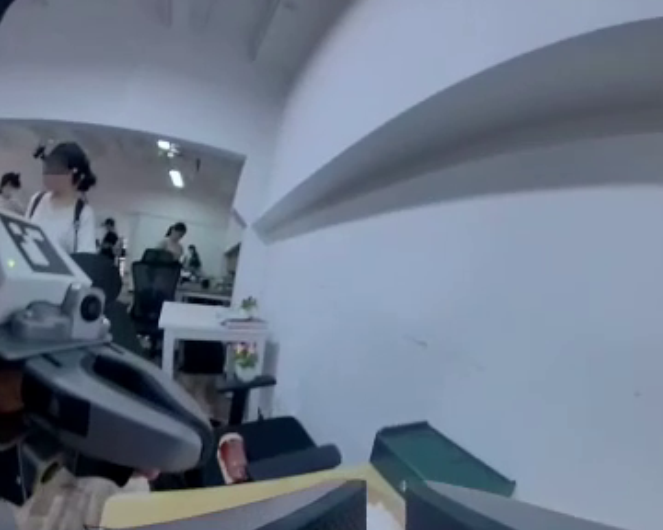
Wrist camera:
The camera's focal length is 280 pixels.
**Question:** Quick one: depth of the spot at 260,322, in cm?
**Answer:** 150.6 centimeters or so.

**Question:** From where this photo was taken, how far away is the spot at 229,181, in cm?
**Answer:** Somewhere near 443.7 centimeters.

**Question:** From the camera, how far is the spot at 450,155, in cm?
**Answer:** The depth is 67.0 centimeters.

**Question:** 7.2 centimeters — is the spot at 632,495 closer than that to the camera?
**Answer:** No.

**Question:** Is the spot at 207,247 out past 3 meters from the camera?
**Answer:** Yes.

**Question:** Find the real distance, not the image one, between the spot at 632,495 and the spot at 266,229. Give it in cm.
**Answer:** approx 246.7 centimeters

